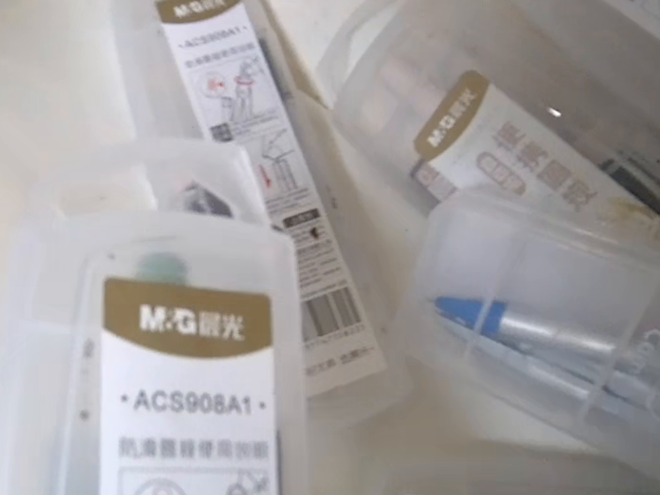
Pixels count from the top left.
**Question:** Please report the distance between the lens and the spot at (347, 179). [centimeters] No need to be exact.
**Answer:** Roughly 22 cm

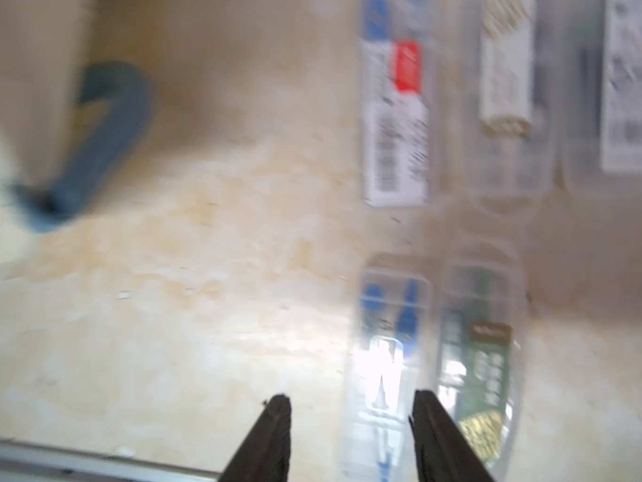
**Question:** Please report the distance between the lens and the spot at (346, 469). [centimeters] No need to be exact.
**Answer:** Roughly 19 cm

